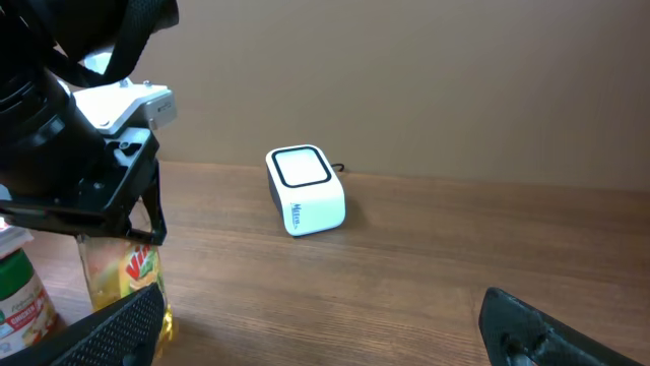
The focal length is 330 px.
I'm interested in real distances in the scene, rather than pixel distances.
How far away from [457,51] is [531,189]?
26.5 cm

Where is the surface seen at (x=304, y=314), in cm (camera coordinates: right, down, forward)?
(-1.7, 13.2, 32.8)

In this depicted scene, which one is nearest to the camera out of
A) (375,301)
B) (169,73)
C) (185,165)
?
(375,301)

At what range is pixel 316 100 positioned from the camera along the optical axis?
1.935 ft

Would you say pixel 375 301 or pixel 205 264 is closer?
pixel 375 301

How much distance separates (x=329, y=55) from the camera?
0.55 meters

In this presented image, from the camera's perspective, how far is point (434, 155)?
58.9cm

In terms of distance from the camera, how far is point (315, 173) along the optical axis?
469 mm

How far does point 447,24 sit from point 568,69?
19.1 centimetres

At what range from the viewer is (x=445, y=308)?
13.05 inches

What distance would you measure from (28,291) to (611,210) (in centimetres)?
72.8

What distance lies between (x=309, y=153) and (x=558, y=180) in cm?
43.3

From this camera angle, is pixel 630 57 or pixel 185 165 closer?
pixel 630 57

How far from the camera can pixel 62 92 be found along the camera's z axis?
0.17 m

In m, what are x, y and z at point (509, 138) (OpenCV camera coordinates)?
(0.314, -0.073, 0.548)

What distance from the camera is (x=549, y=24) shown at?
46.7 cm

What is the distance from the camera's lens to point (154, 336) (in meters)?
0.09
